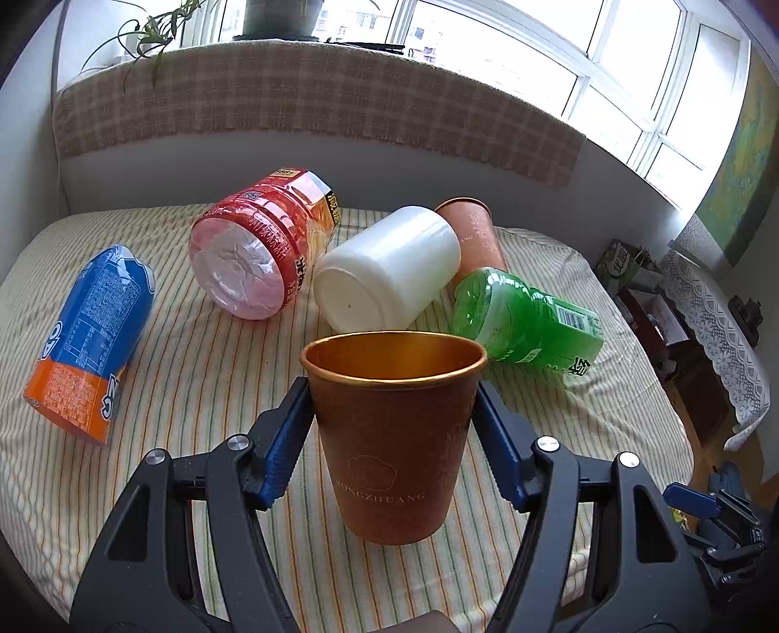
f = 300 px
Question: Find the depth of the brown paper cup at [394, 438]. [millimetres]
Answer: It's roughly 83 millimetres from the lens.

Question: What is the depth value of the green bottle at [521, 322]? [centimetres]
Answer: The depth is 18.5 centimetres.

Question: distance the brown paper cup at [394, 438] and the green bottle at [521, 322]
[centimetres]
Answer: I'd say 13.6 centimetres.

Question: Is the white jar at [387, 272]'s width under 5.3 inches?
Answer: yes

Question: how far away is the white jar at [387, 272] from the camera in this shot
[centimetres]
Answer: The white jar at [387, 272] sits about 16.5 centimetres away.

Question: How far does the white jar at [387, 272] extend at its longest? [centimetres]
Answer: It's about 11.3 centimetres long.

